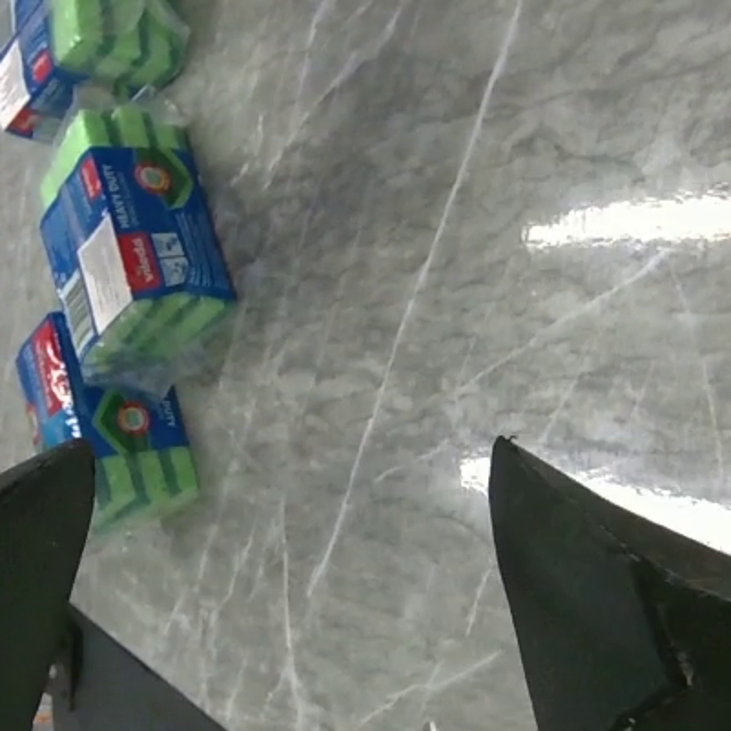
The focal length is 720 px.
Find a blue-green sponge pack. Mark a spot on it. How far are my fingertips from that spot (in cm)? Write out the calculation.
Where the fingertips would meet: at (287, 457), depth ≈ 14.9 cm
Blue-green sponge pack: at (146, 476), depth ≈ 39.4 cm
Ahead = object depth - fingertip depth = 39.4 - 14.9 = 24.5 cm
Right of the fingertips ≈ -8.6 cm
Down from the fingertips ≈ 4.1 cm
Distance = sqrt(ahead^2 + right^2 + down^2) = sqrt(24.5^2 + (-8.6)^2 + 4.1^2) = 26.3 cm
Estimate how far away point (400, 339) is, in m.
0.294
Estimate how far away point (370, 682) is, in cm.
31.8
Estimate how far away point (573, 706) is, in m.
0.099
